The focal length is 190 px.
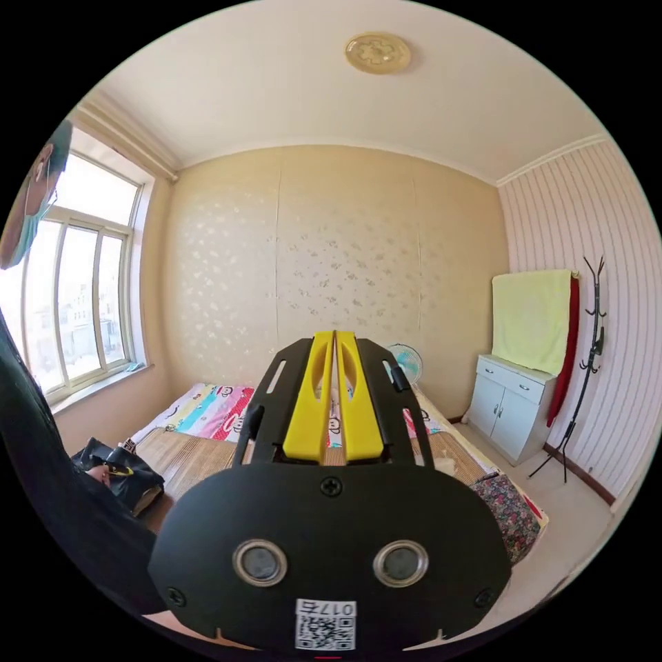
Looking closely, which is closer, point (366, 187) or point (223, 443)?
point (223, 443)

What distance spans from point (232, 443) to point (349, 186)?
2.538 metres

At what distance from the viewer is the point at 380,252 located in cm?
181.4

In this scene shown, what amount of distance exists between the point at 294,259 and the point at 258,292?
0.479 meters

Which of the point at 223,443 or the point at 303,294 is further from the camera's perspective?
the point at 303,294

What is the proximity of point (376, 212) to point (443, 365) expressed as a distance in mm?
1885

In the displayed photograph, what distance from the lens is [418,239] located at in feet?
5.915

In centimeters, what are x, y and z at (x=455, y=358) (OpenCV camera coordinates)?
(152.1, 22.8, 207.6)

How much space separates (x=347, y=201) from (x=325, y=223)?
34.5 centimetres

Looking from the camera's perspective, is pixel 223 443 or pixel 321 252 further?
pixel 321 252

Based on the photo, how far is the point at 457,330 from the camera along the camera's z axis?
79.38 inches

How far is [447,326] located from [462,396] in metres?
1.020

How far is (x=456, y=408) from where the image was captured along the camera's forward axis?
220.5 centimetres

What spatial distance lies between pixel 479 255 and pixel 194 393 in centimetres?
369.7

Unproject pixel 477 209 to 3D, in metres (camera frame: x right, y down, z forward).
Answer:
(1.916, -1.701, 1.747)

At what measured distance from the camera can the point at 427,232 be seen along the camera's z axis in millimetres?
1791

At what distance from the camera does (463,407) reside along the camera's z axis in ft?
7.256

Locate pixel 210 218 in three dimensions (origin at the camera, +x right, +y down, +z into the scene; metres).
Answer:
(-1.329, -1.333, 1.642)

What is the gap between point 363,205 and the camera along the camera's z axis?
1709mm

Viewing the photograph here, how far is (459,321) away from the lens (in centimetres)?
199.9

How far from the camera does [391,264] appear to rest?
6.035 feet
